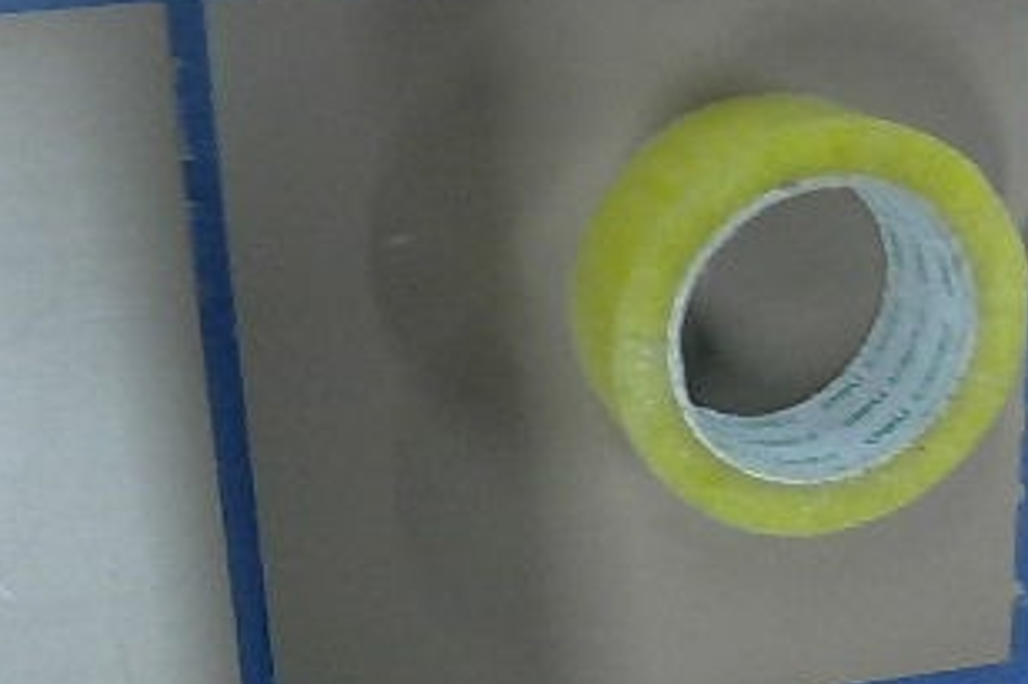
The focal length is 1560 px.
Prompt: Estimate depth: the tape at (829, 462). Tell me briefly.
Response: It's roughly 16.3 in from the lens.

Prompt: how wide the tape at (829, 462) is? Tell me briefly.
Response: Looks like 4.3 in.

